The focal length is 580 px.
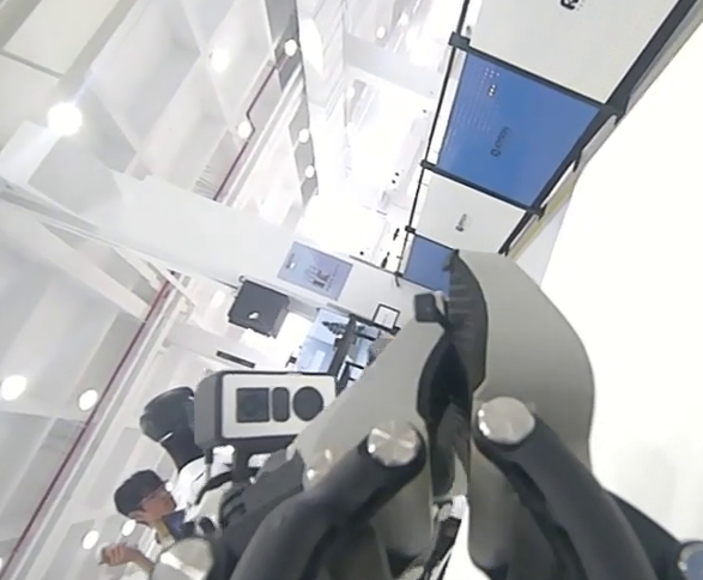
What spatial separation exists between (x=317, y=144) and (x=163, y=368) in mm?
4242

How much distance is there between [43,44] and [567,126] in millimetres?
5717

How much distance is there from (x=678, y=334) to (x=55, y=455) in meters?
9.49

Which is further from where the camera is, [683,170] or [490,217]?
[490,217]

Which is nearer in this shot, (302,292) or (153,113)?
(302,292)

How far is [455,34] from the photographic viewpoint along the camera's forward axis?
3.07 meters

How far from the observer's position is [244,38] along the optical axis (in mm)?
8299

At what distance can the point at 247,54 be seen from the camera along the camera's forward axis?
8.35 metres

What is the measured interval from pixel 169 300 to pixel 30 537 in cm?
354.9

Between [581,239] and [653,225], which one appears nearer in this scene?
[653,225]

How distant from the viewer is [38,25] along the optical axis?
21.407ft

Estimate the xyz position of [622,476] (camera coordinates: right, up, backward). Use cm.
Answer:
(16.6, -11.1, -29.4)

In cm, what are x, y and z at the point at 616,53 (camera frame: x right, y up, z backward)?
(146.9, 129.3, -270.2)

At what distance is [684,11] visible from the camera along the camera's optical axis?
233.3 centimetres

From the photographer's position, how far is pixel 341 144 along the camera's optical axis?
8756 millimetres

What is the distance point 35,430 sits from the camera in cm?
806.3

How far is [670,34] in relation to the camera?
2.46 m

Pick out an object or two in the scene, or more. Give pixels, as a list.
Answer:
- zip tie (424, 307)
